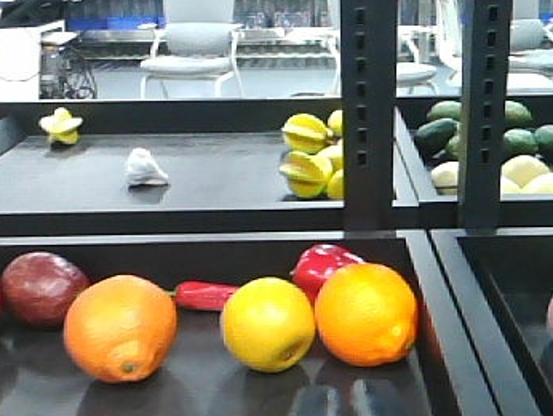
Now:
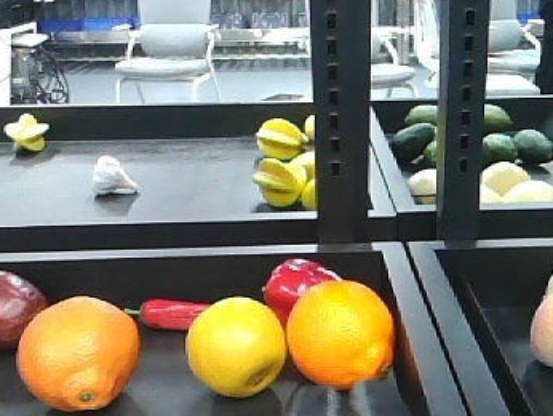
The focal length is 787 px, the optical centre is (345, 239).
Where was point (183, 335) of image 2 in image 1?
[216, 315]
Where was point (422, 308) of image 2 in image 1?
[444, 290]
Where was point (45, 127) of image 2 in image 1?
[79, 121]
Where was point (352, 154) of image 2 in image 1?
[378, 145]
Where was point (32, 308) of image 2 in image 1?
[75, 287]
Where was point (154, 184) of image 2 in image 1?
[184, 176]
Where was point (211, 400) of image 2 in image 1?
[244, 375]
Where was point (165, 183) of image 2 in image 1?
[195, 174]
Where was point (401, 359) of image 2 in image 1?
[425, 337]
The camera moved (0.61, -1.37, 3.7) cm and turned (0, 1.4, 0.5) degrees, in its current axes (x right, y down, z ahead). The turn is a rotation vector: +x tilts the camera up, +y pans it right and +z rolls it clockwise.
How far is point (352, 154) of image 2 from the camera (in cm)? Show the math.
In image 1: (378, 145)
Lens distortion: small
Without the rotation = (378, 145) rotated by (0, -1.4, -0.5) degrees = (358, 145)
Parallax in y = 145 - 154 = -9 px, too small to triangulate
Depth ≈ 81.9 cm
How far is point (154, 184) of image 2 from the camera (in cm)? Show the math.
In image 1: (184, 176)
Lens distortion: small
Without the rotation = (184, 176) rotated by (0, -1.4, -0.5) degrees = (163, 177)
Parallax in x = 163 - 154 = 9 px, too small to triangulate
Depth ≈ 130.3 cm
